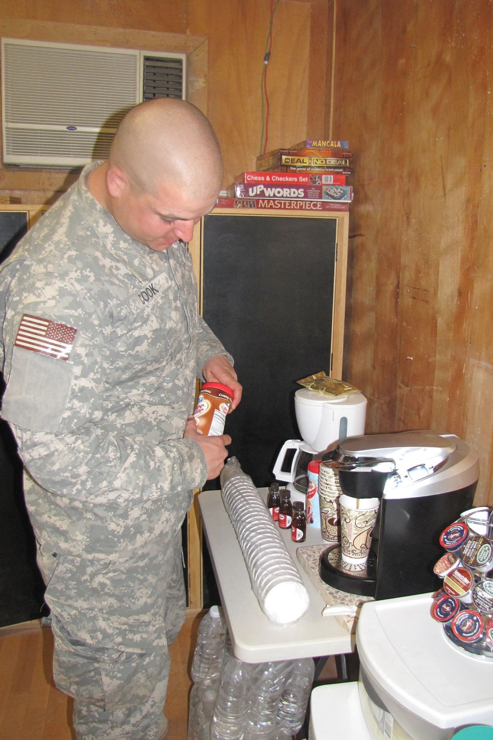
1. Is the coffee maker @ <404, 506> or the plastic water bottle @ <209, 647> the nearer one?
The coffee maker
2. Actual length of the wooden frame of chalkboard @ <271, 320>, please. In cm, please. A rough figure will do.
~109cm
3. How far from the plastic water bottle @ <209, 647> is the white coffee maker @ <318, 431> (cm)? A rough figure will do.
~61cm
